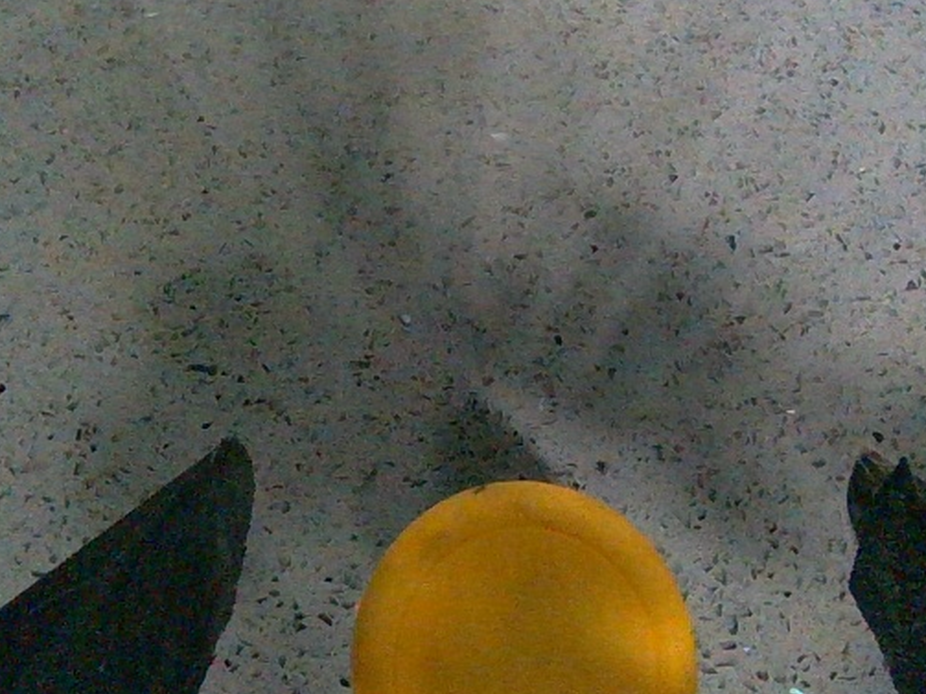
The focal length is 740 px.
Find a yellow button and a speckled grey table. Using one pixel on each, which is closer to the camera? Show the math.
Yellow button: at (525, 619), depth ≈ 8.2 cm
Speckled grey table: at (499, 140), depth ≈ 18.7 cm
Comparison: 8.2 < 18.7
Closer to the camera: yellow button
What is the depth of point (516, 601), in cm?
8.3
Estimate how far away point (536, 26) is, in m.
0.20
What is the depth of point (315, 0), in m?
0.20
